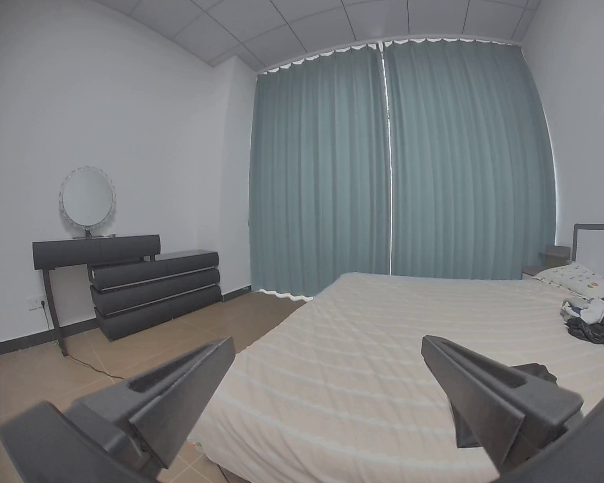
> what is distance of point (491, 268) to the camera
In m, please. Just the number.
1.37
> Is point (225, 94) more in the foreground than point (419, 263)? Write 1 for yes and 0 for no.
0
> Depth reading at point (181, 335)? In m, please. Just the number.
1.39
> What's the distance from my viewpoint to point (220, 283)? In m, please. Just the number.
2.13
> Point (365, 62) is how far from point (225, 94)? In m, please. Just the number.
1.60
> Give the depth of point (439, 82) relative to the camera. In m, please. Just the number.
1.42
